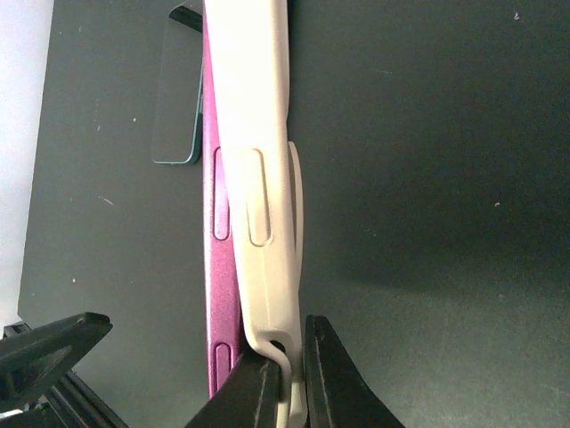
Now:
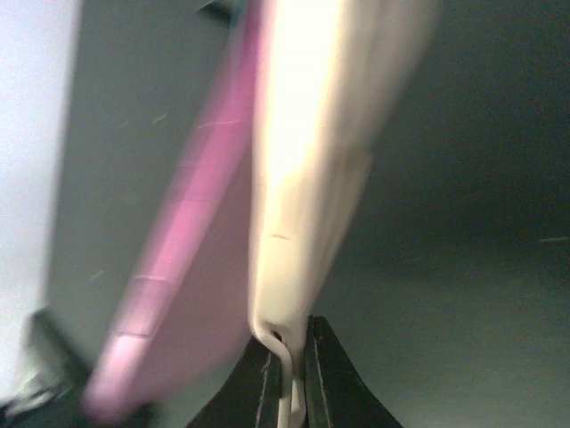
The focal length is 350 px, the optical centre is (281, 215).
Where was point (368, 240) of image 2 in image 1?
[331, 218]
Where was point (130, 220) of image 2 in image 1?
[105, 222]
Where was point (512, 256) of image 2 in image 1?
[458, 220]
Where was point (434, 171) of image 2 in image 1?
[387, 149]
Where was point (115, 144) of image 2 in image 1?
[88, 147]
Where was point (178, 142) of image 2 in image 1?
[151, 140]
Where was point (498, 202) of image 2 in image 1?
[444, 173]
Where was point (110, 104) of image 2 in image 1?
[83, 109]
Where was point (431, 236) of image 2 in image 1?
[387, 209]
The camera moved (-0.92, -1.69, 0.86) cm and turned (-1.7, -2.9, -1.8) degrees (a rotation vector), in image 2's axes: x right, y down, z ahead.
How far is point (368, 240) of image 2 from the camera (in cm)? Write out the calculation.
Same point in image 1: (331, 218)
Lens distortion: small
With the camera's turn undone = (331, 218) rotated by (1.7, 2.9, 1.8) degrees = (349, 209)
Shift in y = 209 − 240 = -31 px
Pixels from centre = 209 − 215 = -6 px
Depth = (focal length × move down − pixels from centre × move ahead) / shift = (350 × (-1.69) − (-6) × 0.86) / (-31) = (-591.5 − (-5.16)) / (-31) = -586.34 / (-31) = 18.9 cm
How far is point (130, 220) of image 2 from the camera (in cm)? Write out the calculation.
Same point in image 1: (105, 222)
Lens distortion: small
With the camera's turn undone = (105, 222) rotated by (1.7, 2.9, 1.8) degrees = (127, 206)
Shift in y = 206 − 220 = -14 px
Pixels from centre = 206 − 215 = -9 px
Depth = (focal length × move down − pixels from centre × move ahead) / shift = (350 × (-1.69) − (-9) × 0.86) / (-14) = (-591.5 − (-7.74)) / (-14) = -583.76 / (-14) = 41.7 cm
